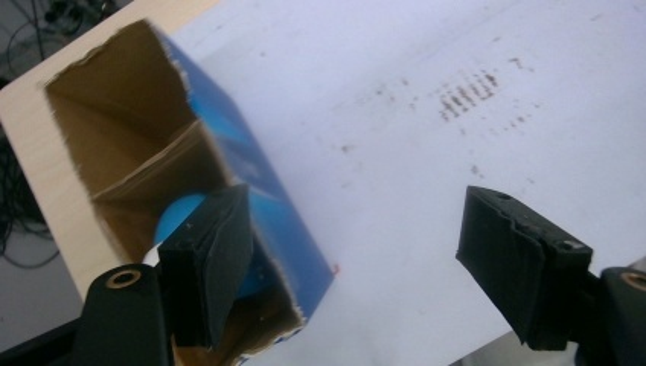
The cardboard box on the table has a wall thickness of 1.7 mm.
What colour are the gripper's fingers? The gripper's fingers are black.
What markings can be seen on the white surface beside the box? The white surface has small brownish smudges, including a cluster of short parallel streaks.
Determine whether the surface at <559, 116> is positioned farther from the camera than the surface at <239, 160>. Yes.
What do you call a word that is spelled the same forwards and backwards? A palindrome
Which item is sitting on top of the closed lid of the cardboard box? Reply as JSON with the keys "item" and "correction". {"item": null, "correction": "The box is not closed; its top is open and you can see inside."}
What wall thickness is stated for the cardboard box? The stated wall thickness of the cardboard box is 1.7 mm.
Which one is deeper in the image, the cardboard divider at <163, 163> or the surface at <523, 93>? The surface at <523, 93>.
